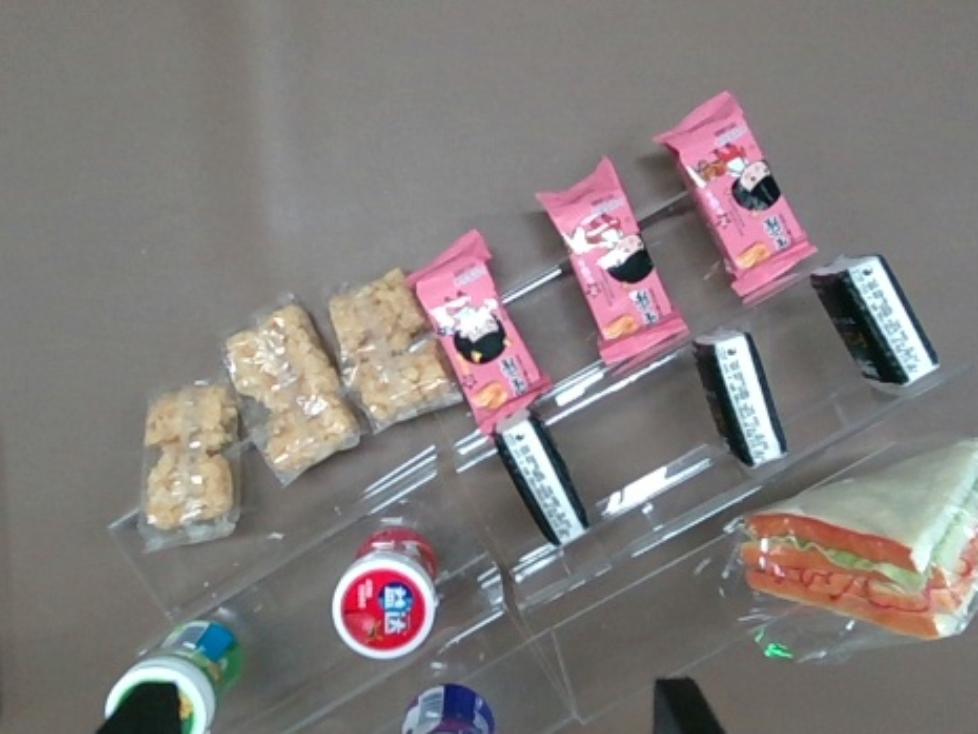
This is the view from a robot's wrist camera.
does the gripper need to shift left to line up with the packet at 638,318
no
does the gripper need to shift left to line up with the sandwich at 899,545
no
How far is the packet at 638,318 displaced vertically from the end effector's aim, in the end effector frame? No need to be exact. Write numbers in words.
up by six centimetres
